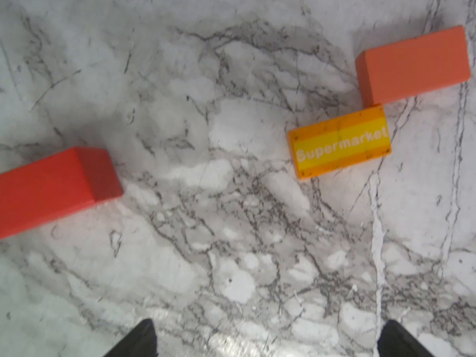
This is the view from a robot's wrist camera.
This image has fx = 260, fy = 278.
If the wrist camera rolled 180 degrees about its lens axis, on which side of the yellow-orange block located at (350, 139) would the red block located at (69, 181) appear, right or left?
right

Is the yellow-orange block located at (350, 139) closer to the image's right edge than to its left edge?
yes

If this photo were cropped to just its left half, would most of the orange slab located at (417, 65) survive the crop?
no

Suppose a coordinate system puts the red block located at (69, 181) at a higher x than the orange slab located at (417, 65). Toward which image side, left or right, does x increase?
left

